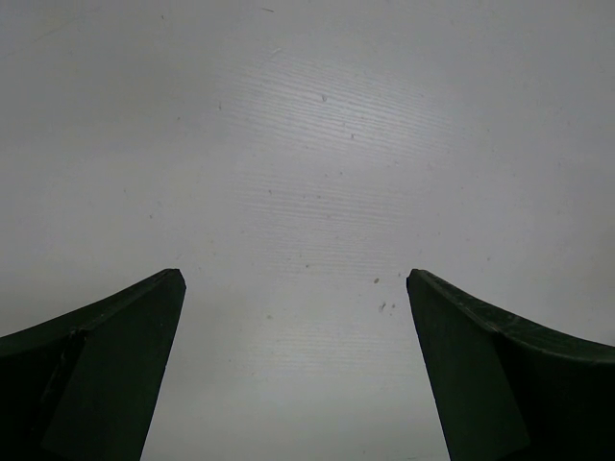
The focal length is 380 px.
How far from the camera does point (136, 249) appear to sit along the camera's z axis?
0.976 ft

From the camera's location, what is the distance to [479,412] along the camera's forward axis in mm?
91

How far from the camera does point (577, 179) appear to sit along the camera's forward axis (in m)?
0.408

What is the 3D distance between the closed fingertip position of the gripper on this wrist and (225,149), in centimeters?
19.0

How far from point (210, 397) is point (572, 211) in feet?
1.384

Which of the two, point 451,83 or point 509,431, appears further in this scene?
point 451,83

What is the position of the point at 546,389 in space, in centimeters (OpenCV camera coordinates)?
(4.1, 2.7, 6.5)

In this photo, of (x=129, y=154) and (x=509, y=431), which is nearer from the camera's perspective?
(x=509, y=431)

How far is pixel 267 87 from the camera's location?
0.308m

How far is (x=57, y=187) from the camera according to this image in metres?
0.277

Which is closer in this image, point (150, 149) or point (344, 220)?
point (150, 149)

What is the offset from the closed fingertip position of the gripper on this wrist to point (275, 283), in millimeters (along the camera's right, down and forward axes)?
(-25, 26, 182)

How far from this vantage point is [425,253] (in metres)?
0.368

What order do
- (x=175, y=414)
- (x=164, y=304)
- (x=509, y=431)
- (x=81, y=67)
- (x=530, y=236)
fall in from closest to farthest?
1. (x=509, y=431)
2. (x=164, y=304)
3. (x=81, y=67)
4. (x=175, y=414)
5. (x=530, y=236)

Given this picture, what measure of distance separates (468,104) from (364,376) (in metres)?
0.284

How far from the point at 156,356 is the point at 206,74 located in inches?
9.49

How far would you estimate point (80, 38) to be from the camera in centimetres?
26.9

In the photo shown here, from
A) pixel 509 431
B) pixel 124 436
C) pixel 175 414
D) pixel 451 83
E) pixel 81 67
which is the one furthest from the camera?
pixel 451 83

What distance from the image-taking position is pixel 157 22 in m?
0.281

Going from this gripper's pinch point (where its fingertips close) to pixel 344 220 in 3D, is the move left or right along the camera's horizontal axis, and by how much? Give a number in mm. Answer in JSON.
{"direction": "right", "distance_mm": 37}

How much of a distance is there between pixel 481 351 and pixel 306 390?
292 millimetres

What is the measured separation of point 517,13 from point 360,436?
44.5cm

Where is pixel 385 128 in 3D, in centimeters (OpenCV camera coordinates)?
(6.9, -9.8, 34.1)

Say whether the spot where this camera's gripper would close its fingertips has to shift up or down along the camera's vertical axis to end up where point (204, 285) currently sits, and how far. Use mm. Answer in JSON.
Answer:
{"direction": "down", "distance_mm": 26}

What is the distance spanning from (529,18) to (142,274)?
17.07 inches

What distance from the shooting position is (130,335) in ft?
0.348

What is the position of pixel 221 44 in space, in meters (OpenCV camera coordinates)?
(-0.070, -0.151, 0.295)
